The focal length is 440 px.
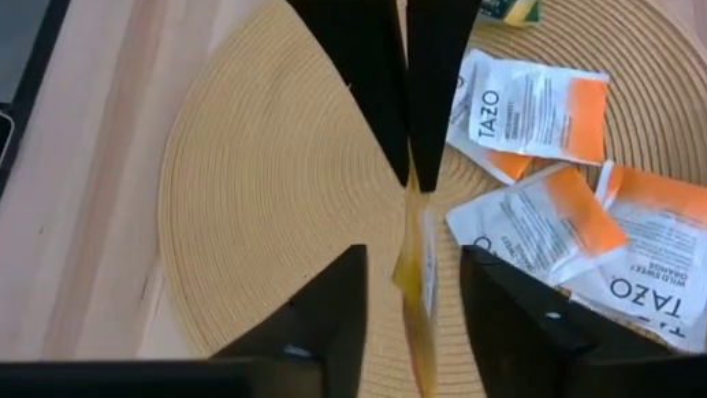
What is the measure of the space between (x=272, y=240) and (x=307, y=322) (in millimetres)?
223

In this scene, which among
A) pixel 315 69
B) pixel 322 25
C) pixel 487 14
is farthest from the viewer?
pixel 315 69

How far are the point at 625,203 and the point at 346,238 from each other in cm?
16.2

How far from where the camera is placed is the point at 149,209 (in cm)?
31.4

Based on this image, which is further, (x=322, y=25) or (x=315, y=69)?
(x=315, y=69)

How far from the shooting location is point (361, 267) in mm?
92

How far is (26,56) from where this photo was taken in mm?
375

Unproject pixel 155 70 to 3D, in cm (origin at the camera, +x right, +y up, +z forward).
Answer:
(-15.1, 9.9, 34.9)

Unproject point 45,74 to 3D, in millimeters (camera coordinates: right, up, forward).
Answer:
(-247, 100, 370)

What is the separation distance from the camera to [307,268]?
27.8cm

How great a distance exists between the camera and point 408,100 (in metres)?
0.11

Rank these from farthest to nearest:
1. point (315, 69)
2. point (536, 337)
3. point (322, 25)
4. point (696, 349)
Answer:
point (315, 69) > point (696, 349) > point (322, 25) > point (536, 337)

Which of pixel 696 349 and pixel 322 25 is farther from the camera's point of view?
pixel 696 349

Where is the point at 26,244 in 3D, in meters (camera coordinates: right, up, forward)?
(-0.231, -0.032, 0.326)

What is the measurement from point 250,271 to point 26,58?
27.2 cm

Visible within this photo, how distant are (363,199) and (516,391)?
211 mm

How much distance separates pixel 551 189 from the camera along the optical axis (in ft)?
0.83

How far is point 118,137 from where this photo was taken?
13.27 inches

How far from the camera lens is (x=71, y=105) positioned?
0.35m

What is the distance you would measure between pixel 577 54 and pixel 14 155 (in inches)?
16.25

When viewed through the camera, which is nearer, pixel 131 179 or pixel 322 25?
pixel 322 25

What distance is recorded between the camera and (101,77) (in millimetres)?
358

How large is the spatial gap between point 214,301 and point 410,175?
207 millimetres
